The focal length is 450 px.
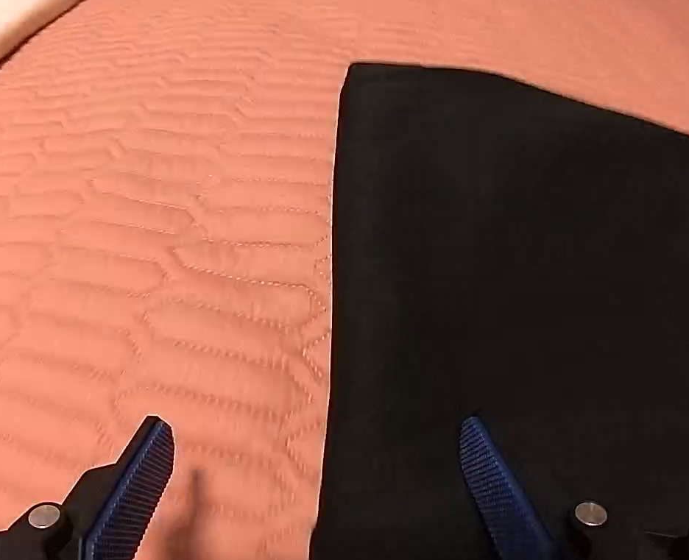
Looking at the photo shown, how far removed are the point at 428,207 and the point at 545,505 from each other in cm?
15.4

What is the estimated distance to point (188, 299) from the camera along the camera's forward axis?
0.189m

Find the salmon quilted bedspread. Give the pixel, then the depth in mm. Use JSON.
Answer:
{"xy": [93, 252], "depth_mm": 204}

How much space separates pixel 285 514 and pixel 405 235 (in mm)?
125

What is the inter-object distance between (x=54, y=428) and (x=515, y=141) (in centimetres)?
27.2

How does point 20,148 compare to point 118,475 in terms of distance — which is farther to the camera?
point 20,148

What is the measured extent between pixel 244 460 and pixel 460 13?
1.423 feet

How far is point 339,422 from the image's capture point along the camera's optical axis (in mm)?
157

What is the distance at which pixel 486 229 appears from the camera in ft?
0.674

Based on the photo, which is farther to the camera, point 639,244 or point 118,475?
point 639,244

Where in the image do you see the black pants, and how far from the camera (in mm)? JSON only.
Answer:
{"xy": [572, 311], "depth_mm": 181}

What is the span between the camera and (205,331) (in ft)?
0.589

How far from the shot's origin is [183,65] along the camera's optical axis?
1.022 feet

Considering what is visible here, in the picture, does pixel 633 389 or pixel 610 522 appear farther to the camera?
pixel 633 389

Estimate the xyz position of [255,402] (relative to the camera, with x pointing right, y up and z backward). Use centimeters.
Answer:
(-3.3, -4.5, -16.3)

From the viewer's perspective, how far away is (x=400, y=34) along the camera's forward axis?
346 millimetres

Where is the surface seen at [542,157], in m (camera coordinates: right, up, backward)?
(0.112, 0.070, -0.236)

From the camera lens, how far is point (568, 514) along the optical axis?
0.241ft

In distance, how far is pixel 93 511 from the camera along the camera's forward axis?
2.79 inches
